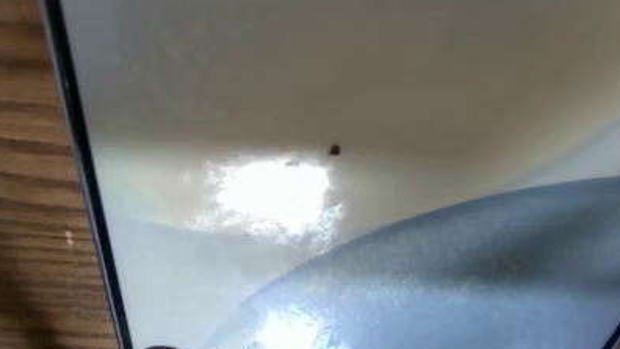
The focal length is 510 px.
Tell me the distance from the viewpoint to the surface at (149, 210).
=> 0.064 meters, roughly.
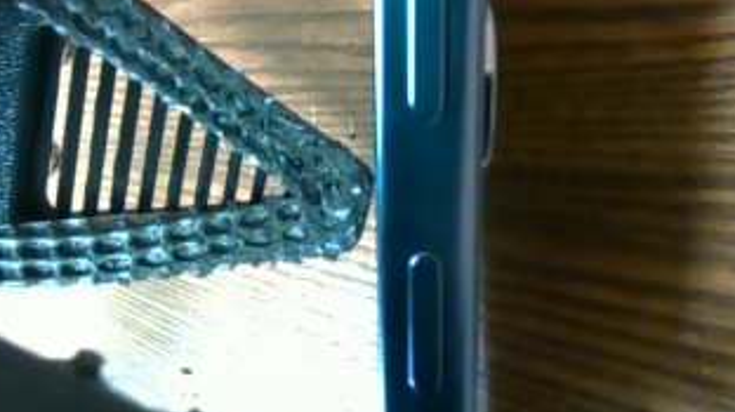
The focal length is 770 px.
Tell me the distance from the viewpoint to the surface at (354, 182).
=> 0.134 meters, roughly.
